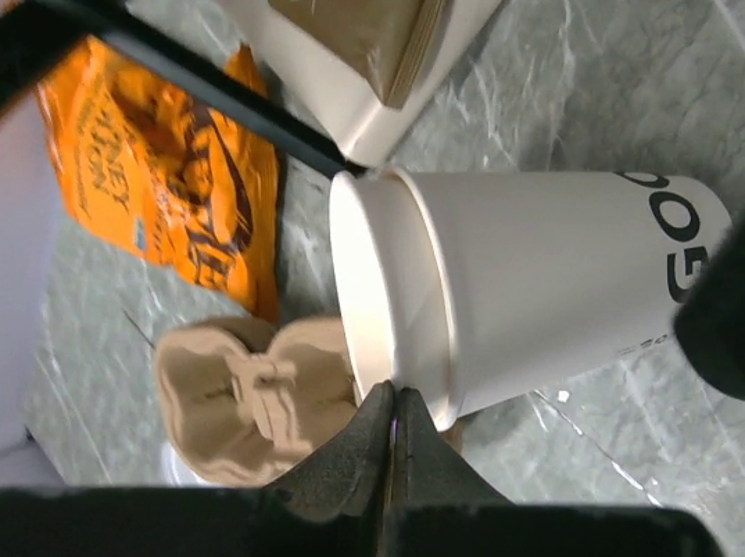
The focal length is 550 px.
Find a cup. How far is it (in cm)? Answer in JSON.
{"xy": [489, 287], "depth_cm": 14.7}
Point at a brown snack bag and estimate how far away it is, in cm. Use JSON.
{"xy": [382, 38], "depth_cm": 23.8}
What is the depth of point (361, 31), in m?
0.240
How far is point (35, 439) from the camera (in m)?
0.682
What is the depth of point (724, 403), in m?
0.247
